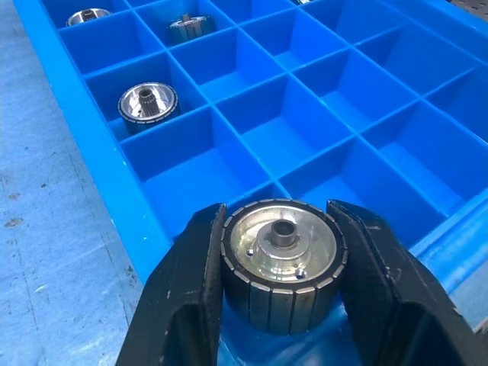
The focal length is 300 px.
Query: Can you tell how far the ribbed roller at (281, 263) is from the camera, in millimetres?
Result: 75
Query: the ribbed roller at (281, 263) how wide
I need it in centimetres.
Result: 3.0
